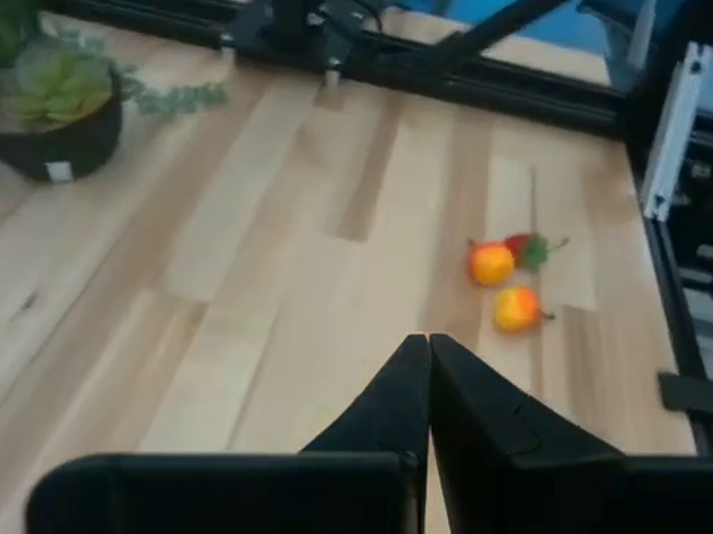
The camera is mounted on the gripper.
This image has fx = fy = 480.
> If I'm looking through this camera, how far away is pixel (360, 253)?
35.6 centimetres
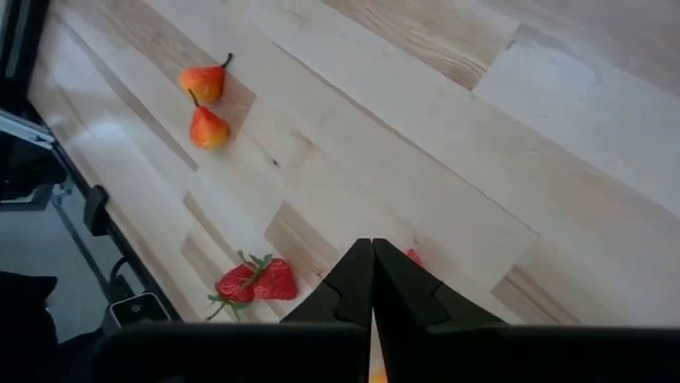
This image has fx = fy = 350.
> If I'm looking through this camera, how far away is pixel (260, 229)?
29.3 centimetres
